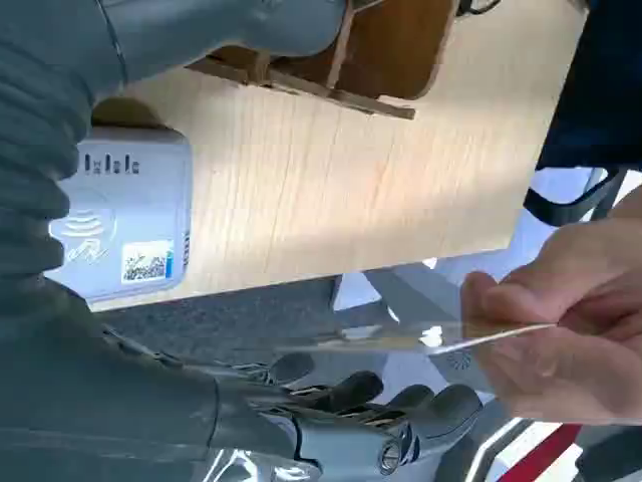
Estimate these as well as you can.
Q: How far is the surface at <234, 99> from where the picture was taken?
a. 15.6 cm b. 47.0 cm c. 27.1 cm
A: c. 27.1 cm
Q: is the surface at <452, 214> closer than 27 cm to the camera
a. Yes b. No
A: b. No
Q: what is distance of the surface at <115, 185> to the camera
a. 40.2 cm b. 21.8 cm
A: b. 21.8 cm
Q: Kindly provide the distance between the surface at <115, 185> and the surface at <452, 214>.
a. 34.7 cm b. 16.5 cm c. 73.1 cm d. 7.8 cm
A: a. 34.7 cm
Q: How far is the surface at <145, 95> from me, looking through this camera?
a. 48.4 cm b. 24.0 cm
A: b. 24.0 cm
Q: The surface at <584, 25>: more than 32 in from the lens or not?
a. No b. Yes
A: a. No
